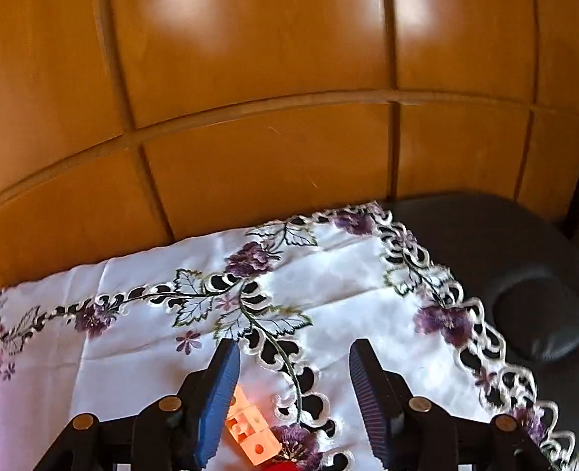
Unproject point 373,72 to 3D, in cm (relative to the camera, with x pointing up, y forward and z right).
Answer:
(24.9, 39.8, 12.4)

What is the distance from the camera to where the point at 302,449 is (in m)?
0.178

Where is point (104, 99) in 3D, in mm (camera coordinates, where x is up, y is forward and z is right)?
(194, 329, -252)

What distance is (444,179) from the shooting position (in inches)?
20.47

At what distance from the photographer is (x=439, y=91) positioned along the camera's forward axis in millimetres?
429

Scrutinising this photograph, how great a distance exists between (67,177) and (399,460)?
0.503 meters

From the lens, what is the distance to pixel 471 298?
274 millimetres

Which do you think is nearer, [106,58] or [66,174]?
[106,58]

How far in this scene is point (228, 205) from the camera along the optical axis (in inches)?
18.23

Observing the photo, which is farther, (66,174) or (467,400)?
(66,174)

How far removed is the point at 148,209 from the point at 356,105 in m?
0.353

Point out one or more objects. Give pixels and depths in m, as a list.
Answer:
- orange block (249, 431): 0.173 m

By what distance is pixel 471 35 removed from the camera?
0.378 m

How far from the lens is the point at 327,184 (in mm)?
481

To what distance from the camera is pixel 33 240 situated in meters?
0.393

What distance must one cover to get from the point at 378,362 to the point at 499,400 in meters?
0.189

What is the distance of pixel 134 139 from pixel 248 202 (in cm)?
20.0

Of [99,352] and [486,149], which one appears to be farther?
[486,149]
